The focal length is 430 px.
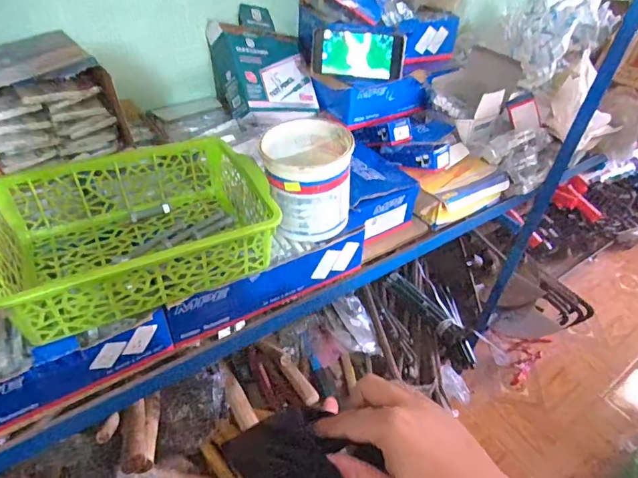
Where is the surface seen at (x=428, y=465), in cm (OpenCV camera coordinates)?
(7.7, 15.9, 30.1)

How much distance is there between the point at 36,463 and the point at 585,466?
133.4 cm

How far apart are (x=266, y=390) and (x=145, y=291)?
643 millimetres

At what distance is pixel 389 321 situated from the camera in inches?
46.83

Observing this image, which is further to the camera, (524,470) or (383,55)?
(524,470)

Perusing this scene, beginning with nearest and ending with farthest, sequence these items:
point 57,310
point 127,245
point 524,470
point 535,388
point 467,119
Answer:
point 57,310
point 127,245
point 467,119
point 524,470
point 535,388

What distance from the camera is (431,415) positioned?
32.4cm

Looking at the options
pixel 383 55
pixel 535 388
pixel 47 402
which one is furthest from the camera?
pixel 535 388

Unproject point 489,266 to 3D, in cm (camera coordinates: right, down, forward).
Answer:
(51.0, 8.3, 127.0)

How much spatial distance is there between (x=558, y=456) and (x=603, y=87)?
101.7cm

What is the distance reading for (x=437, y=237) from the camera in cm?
79.2

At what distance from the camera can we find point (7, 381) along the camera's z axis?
0.432m

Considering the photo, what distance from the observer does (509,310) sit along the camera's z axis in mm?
1297

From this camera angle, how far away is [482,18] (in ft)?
4.025

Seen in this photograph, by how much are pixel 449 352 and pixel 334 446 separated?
0.905 meters

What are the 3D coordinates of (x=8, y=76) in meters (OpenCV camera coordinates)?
(-0.403, -0.212, 0.580)

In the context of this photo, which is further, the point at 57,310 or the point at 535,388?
the point at 535,388

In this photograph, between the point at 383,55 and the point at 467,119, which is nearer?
the point at 383,55

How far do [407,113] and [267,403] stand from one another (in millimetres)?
723

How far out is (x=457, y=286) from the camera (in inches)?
53.29

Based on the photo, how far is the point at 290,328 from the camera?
1.136 metres

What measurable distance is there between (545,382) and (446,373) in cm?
49.0

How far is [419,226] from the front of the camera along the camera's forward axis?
768 mm
